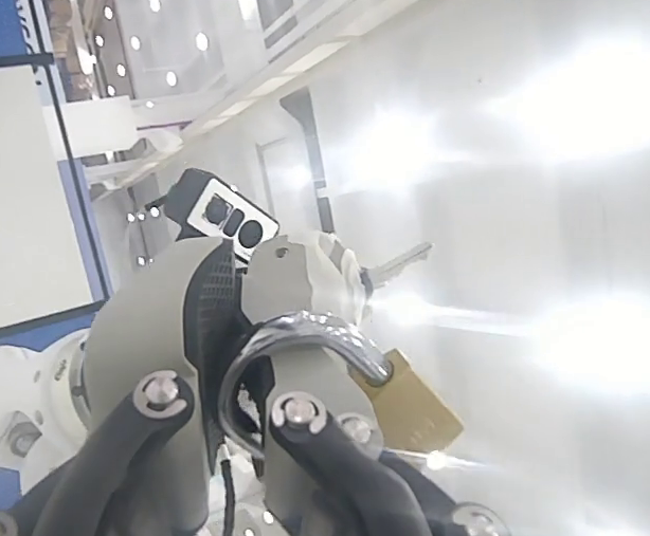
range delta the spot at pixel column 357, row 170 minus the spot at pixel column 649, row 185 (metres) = 1.74
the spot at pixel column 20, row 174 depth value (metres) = 2.58
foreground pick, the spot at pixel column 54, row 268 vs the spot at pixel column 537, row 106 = spot at pixel column 54, row 268
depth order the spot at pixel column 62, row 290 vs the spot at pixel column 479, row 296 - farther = spot at pixel column 479, row 296
